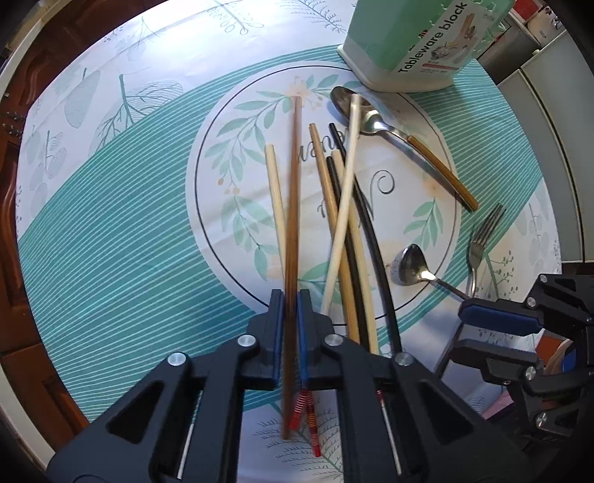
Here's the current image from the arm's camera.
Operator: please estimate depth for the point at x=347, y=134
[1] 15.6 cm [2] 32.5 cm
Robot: 1
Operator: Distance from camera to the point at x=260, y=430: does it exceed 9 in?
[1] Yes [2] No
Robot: 2
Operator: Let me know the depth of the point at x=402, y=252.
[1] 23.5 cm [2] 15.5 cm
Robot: 2
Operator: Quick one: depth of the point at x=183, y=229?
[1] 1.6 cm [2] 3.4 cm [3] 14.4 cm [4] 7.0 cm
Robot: 3
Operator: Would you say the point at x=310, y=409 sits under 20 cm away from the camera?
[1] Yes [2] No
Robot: 1
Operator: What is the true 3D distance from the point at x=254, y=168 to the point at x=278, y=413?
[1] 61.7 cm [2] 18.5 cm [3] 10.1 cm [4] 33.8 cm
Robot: 2
